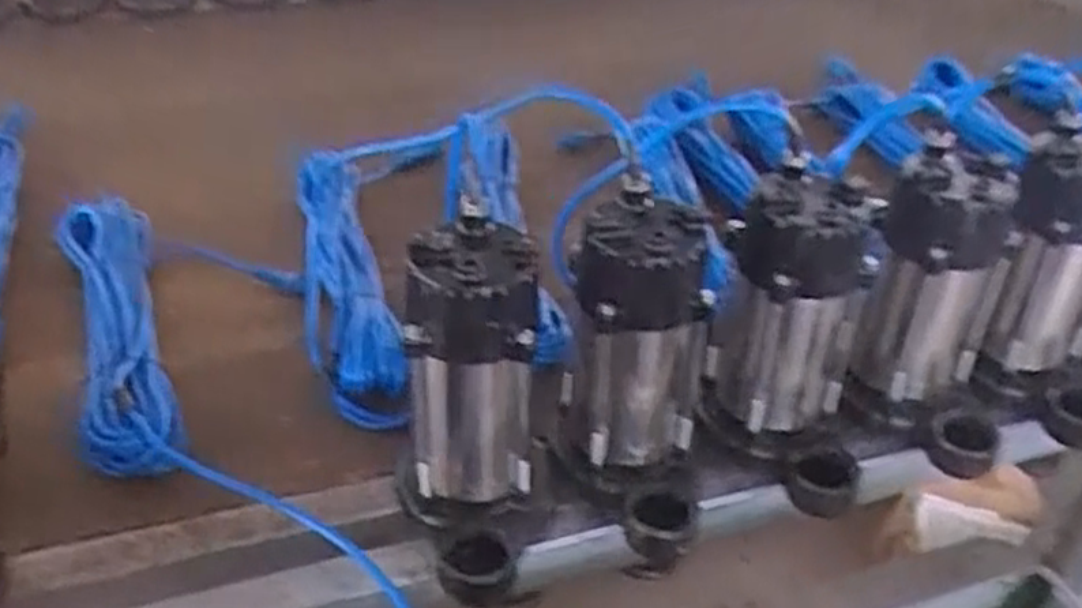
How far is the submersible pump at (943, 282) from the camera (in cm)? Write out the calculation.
Opposite edges: (954, 135), (930, 460)
Physical size ≈ 26.7 cm
Size in the image = √((954 − 930)² + (460 − 135)²) = 326 px
Focal length ≈ 1000 px
Distance from the camera = focal length × physical size ÷ size in the image = 1000 × 26.7 ÷ 326 = 81.9 cm
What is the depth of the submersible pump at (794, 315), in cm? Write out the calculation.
Opposite edges: (801, 159), (787, 494)
Physical size ≈ 25.8 cm
Size in the image = √((801 − 787)² + (494 − 159)²) = 335 px
Distance from the camera = focal length × physical size ÷ size in the image = 1000 × 25.8 ÷ 335 = 77.0 cm
